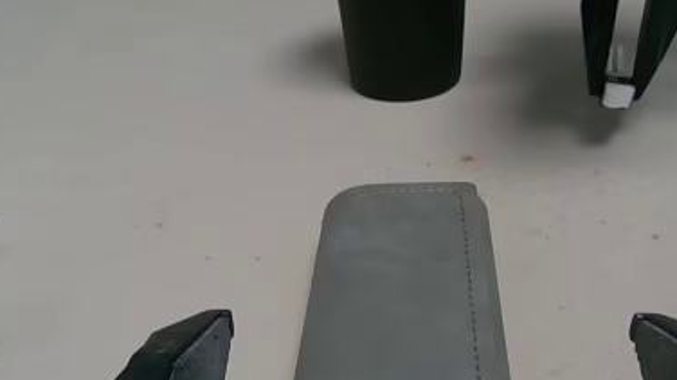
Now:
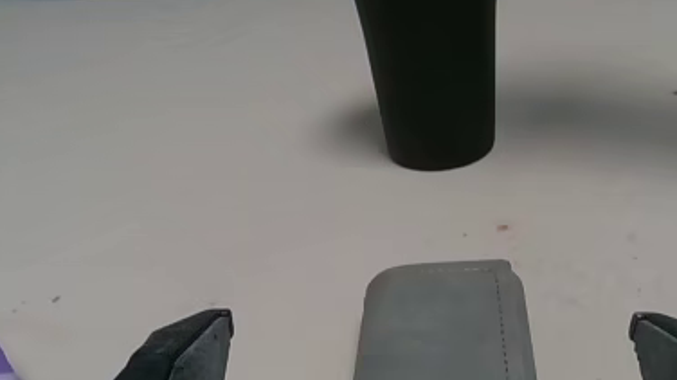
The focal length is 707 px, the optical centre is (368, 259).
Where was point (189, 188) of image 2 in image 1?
[140, 110]
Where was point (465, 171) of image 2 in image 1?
[430, 103]
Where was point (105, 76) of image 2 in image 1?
out of view
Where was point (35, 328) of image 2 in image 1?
out of view
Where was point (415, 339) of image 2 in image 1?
[375, 258]
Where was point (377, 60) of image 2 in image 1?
out of view
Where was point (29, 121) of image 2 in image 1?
out of view
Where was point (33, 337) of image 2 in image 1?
out of view
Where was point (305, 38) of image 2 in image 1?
out of view
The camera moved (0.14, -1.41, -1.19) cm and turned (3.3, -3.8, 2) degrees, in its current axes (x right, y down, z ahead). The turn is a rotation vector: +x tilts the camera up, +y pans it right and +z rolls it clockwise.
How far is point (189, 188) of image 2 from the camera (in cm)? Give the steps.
Match in image 1: (140, 110)
Lens distortion: small
Corrected for the turn = (140, 110) rotated by (-3.3, 3.8, -2) degrees = (189, 161)
Shift in y = 161 - 188 = -27 px
Pixels from centre = 161 - 259 = -98 px
Depth = (focal length · move down - pixels from centre · move ahead) / shift = (707 · (-1.41) - (-98) · (-1.19)) / (-27) = (-996.87 - 116.62) / (-27) = -1113.49 / (-27) = 41.2 cm
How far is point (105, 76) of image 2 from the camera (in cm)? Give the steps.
Match in image 1: out of view, so can't triangulate
Depth by eye ≈ 60.5 cm
